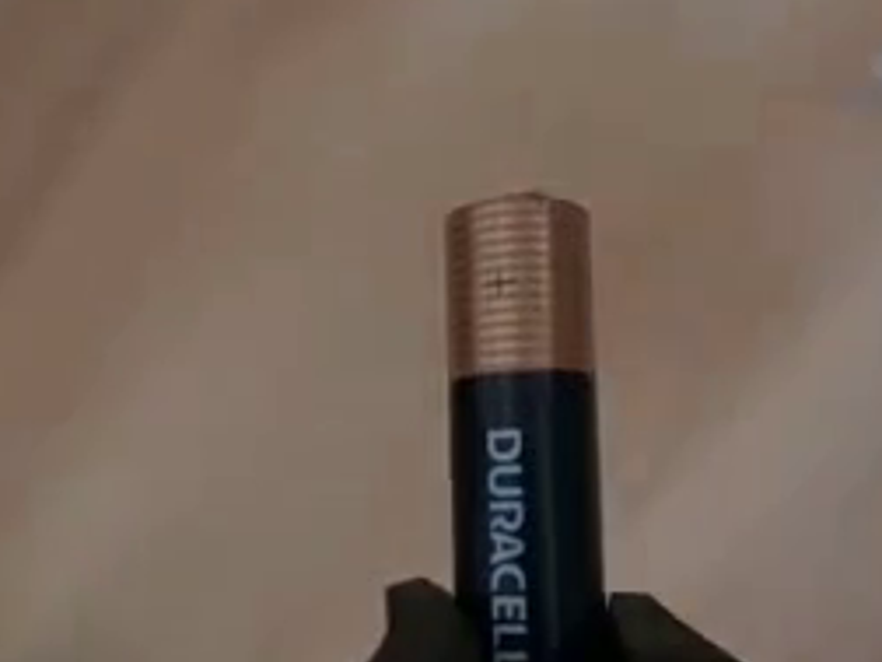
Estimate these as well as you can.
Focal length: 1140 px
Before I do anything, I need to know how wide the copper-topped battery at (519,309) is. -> Roughly 13 mm.
